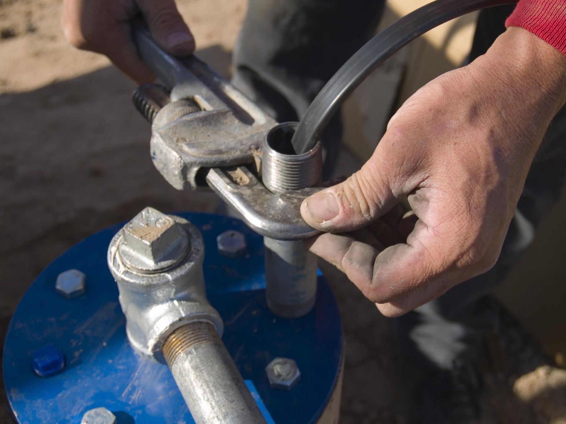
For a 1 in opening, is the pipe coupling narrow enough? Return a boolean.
false
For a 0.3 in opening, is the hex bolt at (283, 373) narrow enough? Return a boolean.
false
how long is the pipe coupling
3.3 in
